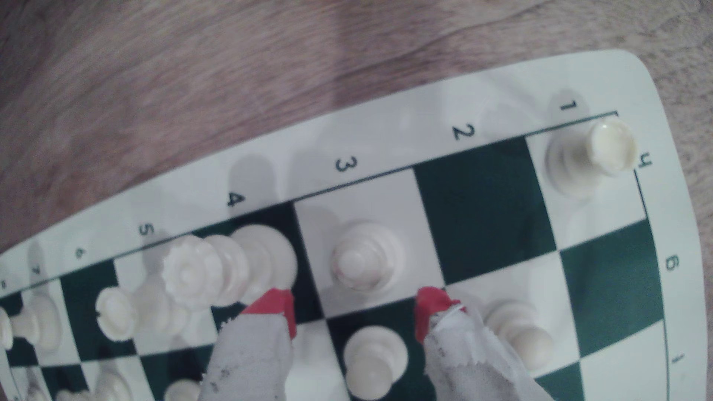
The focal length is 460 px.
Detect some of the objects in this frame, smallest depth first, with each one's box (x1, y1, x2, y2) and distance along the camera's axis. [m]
white chess piece: [162, 225, 297, 310], 0.090 m
white chess piece: [95, 275, 190, 341], 0.110 m
white chess piece: [344, 326, 408, 401], 0.110 m
white chess piece: [547, 116, 638, 198], 0.120 m
white chess piece: [485, 301, 554, 371], 0.123 m
white chess piece: [331, 222, 405, 291], 0.125 m
white chess piece: [0, 294, 62, 352], 0.132 m
green and white chessboard: [0, 50, 707, 401], 0.139 m

